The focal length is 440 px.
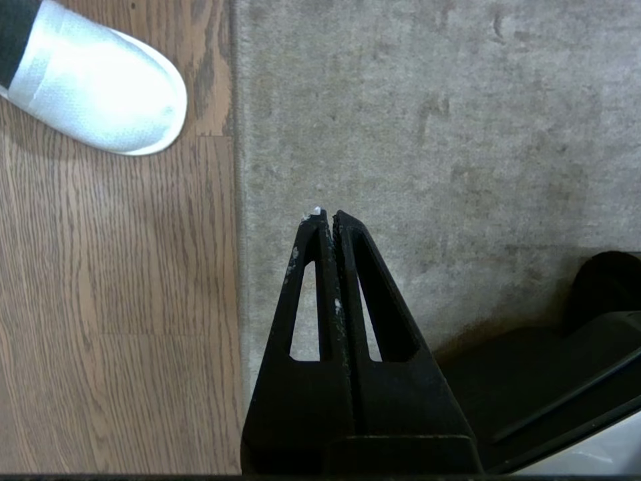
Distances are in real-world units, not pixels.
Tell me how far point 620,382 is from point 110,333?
0.495 metres

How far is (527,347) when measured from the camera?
43.7 centimetres

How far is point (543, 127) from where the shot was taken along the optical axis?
45.2cm

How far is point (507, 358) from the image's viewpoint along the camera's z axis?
42.5 centimetres

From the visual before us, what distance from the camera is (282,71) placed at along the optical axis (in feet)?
1.390

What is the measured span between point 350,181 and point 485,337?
0.797 ft

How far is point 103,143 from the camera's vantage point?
411 mm

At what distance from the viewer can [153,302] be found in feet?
1.623

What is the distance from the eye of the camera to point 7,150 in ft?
1.433

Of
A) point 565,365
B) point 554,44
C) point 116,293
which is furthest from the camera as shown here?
point 116,293

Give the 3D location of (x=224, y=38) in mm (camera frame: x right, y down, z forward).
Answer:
(-93, -195, 416)

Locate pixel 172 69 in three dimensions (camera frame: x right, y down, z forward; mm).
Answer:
(-142, -164, 410)

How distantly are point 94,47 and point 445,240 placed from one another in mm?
390

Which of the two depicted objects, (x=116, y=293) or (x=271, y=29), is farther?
(x=116, y=293)

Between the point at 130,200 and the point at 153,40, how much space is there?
16.3cm

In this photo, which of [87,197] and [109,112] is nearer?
[109,112]

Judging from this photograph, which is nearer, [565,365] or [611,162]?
[565,365]

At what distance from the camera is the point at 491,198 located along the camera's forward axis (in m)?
0.470

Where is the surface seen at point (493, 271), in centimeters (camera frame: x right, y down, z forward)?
(19.1, 3.5, 49.4)

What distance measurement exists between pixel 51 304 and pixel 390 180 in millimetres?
417

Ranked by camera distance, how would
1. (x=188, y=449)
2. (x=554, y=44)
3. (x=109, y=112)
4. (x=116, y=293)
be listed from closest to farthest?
1. (x=109, y=112)
2. (x=554, y=44)
3. (x=116, y=293)
4. (x=188, y=449)

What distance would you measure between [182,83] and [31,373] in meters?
0.402

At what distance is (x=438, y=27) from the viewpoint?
420 millimetres
